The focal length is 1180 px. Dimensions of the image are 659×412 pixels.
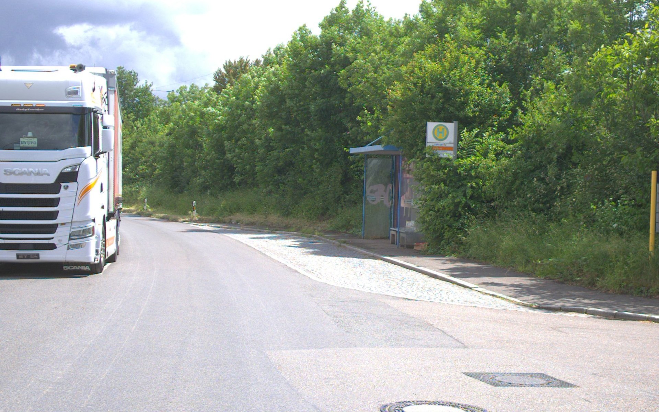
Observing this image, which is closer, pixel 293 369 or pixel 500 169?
pixel 293 369

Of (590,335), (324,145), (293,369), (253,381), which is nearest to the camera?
(253,381)

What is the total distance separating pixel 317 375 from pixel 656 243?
41.1 feet

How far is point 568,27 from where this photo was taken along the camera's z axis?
31.8 m

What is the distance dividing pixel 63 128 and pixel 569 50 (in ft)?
47.2

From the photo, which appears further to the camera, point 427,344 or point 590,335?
point 590,335

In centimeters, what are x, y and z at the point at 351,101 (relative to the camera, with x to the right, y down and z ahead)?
(96, -387, 4585)

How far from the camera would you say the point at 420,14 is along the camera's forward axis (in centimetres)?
4214

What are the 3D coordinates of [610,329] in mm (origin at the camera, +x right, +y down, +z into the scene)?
(3797, 1699, 15791)

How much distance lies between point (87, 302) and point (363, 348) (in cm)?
589

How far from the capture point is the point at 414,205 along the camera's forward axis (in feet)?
119

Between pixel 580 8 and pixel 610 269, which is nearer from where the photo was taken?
pixel 610 269

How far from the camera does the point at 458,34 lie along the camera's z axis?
35451mm

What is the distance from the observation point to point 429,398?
29.8ft

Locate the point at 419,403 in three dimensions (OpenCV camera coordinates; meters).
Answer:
(0.70, 1.53, 8.96)

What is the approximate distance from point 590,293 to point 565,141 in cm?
627

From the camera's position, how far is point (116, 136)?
21.9 metres

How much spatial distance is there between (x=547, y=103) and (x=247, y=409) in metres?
20.4

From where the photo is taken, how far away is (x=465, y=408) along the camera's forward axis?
8827 mm

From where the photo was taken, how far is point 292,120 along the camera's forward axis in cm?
4926

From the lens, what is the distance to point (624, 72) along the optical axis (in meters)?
22.7

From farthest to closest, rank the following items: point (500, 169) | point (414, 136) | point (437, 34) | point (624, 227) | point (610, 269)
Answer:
point (437, 34) > point (414, 136) > point (500, 169) > point (624, 227) > point (610, 269)

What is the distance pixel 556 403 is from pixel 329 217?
132 feet
